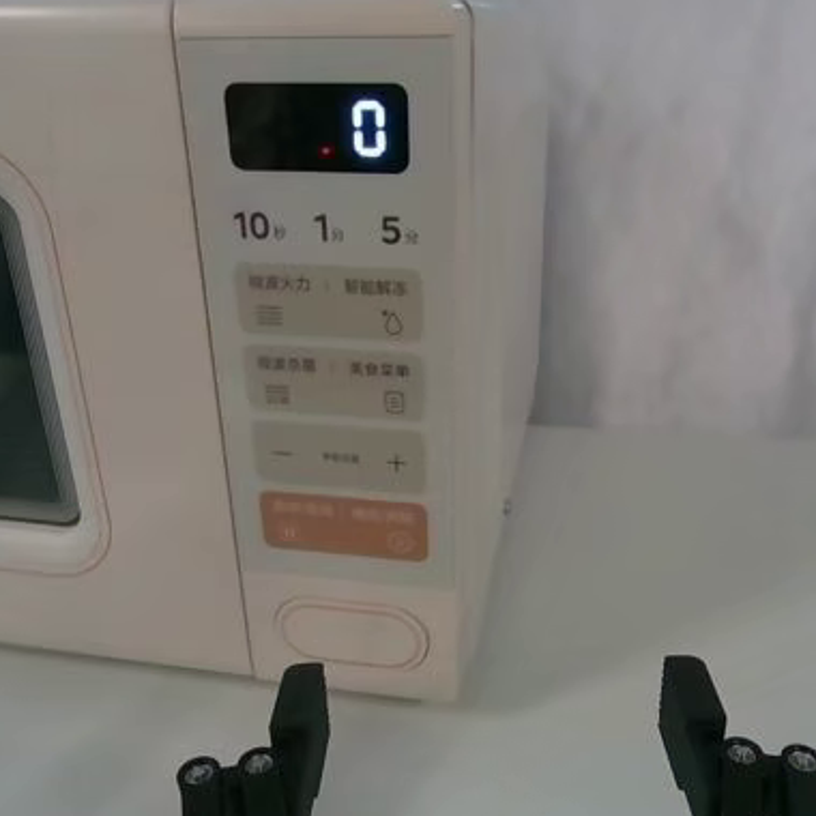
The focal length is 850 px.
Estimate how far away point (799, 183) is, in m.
0.561
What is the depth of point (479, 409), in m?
0.284
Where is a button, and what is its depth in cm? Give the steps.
Position in the image: (329, 630)
Opposite edges: (275, 625), (428, 643)
Apparent size = sqrt((428 - 275)^2 + (643 - 625)^2) = 154 px
Actual size ≈ 5.7 cm
Distance = focal length * actual size / apparent size = 850 * 5.7 / 154 = 31.5 cm
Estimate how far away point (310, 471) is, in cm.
28.1
